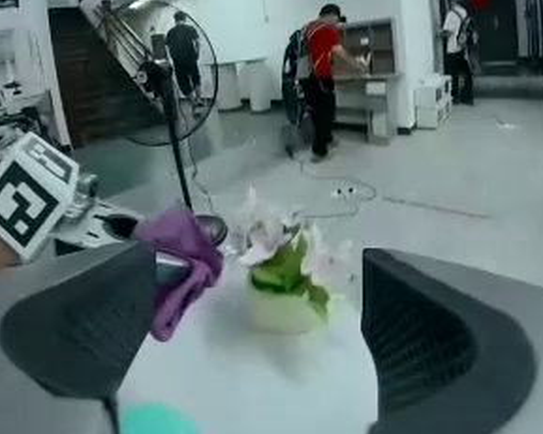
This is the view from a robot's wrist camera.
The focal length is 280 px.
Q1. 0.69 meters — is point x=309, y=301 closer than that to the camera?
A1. Yes.

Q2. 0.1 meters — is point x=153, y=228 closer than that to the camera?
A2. No.

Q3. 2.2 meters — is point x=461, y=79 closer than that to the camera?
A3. No.

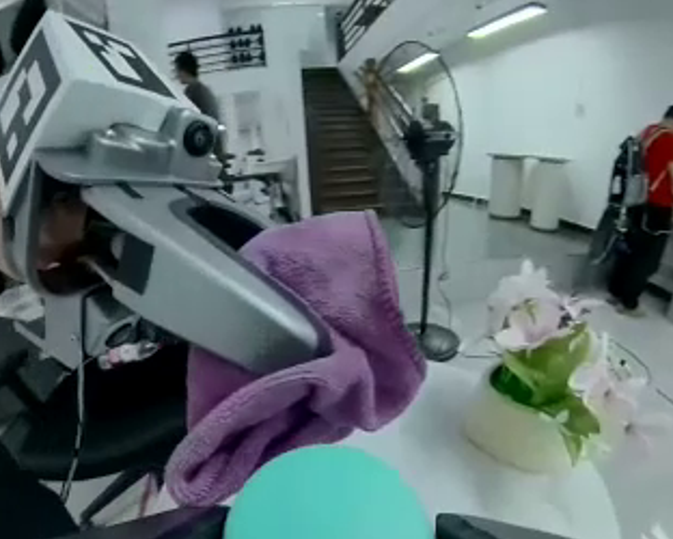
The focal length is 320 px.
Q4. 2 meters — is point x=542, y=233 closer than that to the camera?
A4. No.

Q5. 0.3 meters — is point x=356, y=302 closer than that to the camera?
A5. Yes.

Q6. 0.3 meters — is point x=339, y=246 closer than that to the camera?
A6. Yes.

